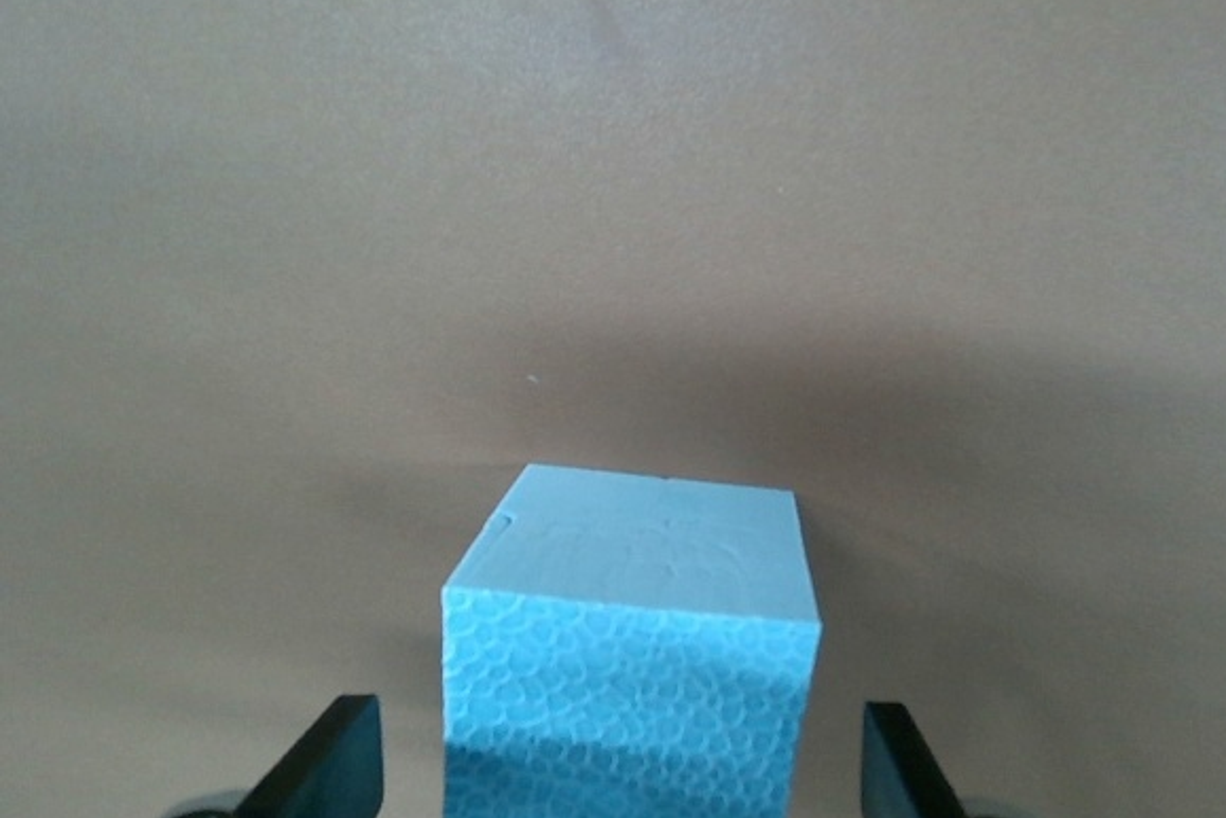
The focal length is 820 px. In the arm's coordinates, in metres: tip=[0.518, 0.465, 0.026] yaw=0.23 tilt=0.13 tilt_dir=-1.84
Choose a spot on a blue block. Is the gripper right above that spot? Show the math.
Blue block: at (632, 715)
Going straight down, the gripper lands at: (629, 717)
Gap right in the image ≈ 0.005 m
Gap up in the image ≈ 0.025 m
Image right, in the arm's axes = (cos(yaw), sin(yaw)) = (cos(0.23), sin(0.23)) = (0.974, 0.228)
Image up, in the arm's axes = (-sin(yaw), cos(yaw)) = (-0.228, 0.974)
Move = gap right · image right + gap up · image up = 0.005 · (0.974, 0.228) + 0.025 · (-0.228, 0.974) = (-0.001, 0.025) m
Goal = tip + move = (0.518, 0.465) + (-0.001, 0.025) = (0.517, 0.490) m
Distance to move = √((-0.001)² + 0.025²) = 0.025 m
Lined up (within 0.02 m)? 0.025 ≥ 0.02, so no
